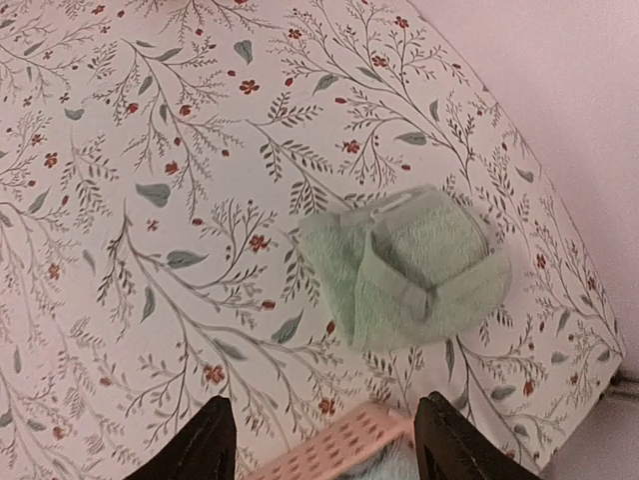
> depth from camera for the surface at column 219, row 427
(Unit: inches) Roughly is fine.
3 inches.
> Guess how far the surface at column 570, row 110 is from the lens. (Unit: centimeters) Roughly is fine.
25 centimeters.
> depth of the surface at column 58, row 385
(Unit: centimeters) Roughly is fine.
21 centimeters.
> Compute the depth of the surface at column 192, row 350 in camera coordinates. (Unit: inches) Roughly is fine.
9 inches.
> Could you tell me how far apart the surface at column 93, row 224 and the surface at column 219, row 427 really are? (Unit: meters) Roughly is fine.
0.24 meters.
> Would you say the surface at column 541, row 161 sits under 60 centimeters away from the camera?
Yes.
